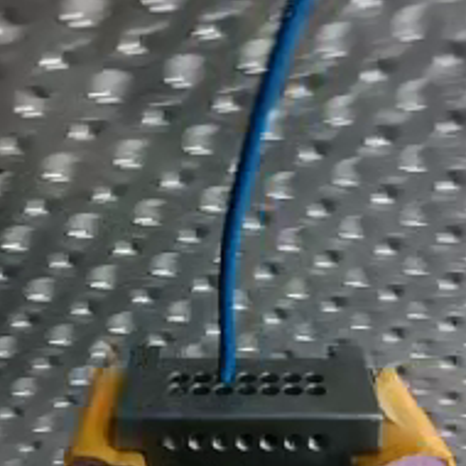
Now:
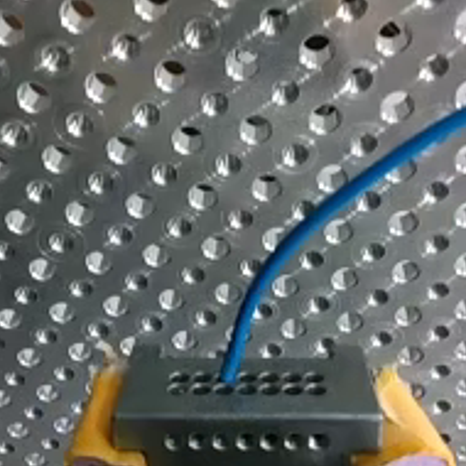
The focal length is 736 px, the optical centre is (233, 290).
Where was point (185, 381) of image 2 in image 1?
on the gripper
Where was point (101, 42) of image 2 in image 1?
out of view
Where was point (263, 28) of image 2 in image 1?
out of view
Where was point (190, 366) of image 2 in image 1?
on the gripper
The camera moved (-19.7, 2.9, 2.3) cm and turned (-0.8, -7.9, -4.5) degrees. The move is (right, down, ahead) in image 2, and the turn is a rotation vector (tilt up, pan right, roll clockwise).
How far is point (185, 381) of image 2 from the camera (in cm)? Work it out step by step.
Same point in image 1: it moves with the camera, so can't triangulate
Depth by eye: about 12.1 cm
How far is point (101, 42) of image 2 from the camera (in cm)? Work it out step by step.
Same point in image 1: out of view, so can't triangulate
Depth by eye: about 19.8 cm
